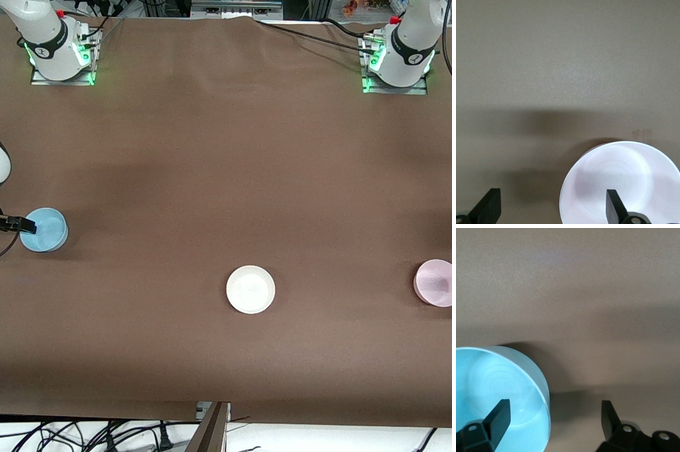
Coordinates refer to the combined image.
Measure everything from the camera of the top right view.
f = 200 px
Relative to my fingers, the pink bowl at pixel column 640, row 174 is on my right.
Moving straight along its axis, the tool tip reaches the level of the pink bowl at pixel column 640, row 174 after 5cm.
